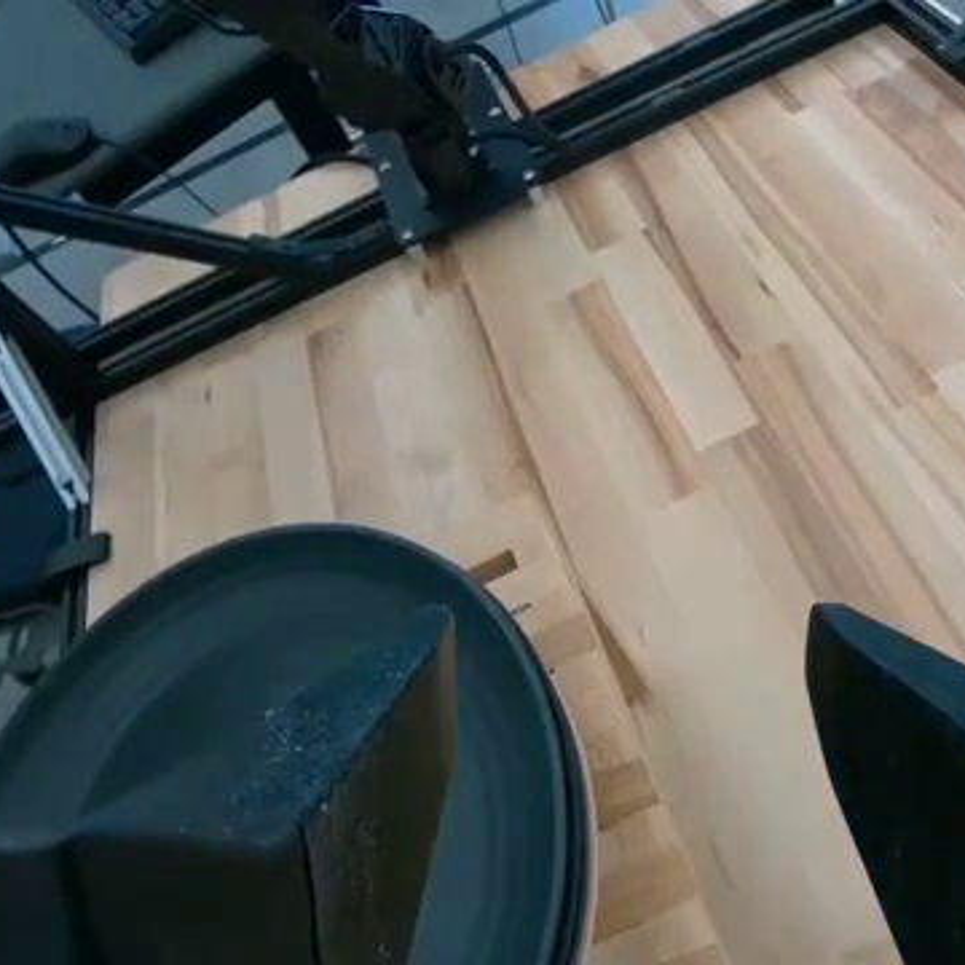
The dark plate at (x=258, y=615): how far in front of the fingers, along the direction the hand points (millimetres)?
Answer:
150 mm
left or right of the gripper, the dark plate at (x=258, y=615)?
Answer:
Left
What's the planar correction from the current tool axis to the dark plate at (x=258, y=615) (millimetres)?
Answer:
107 mm left; 79 mm down
